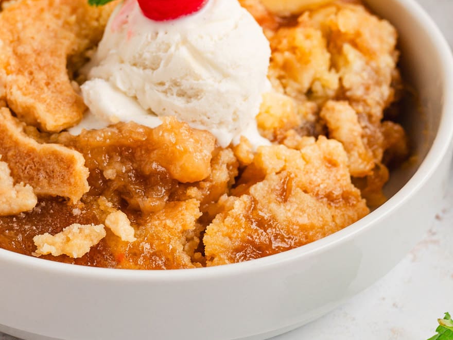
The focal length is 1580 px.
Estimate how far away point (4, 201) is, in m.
0.388
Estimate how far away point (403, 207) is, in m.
0.386
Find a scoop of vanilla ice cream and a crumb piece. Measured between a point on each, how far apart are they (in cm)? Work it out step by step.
Scoop of vanilla ice cream: pixel (182, 70), depth ~ 39.6 cm
Crumb piece: pixel (6, 139), depth ~ 39.9 cm
Gap across the image ~ 4.8 cm
Depth gap = 39.9 - 39.6 = 0.3 cm
Total distance = sqrt(gap across the image**2 + depth gap**2) = sqrt(4.8**2 + 0.3**2) = 4.8 cm
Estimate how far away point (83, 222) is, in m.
0.390
